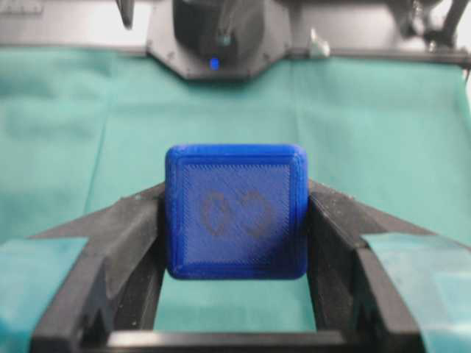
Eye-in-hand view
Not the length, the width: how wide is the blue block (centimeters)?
4.1 cm
